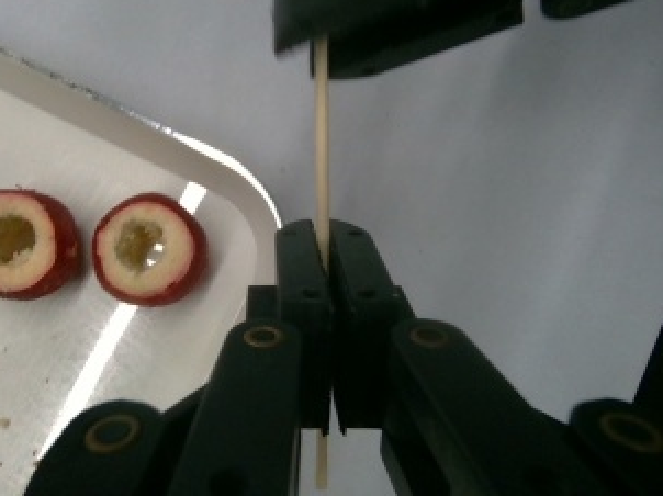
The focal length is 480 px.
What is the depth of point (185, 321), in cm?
14.1
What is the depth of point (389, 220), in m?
0.149
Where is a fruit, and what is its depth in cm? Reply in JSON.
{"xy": [148, 238], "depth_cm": 12.7}
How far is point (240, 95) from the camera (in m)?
0.153
